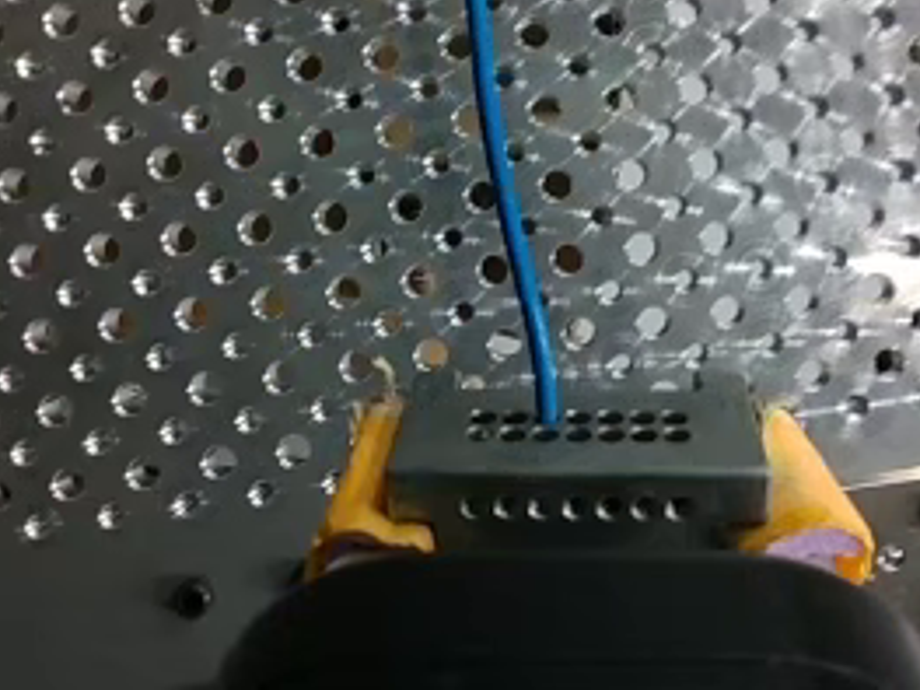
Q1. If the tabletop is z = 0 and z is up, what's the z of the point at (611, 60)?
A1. 0.0 cm

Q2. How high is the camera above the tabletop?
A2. 27.8 cm

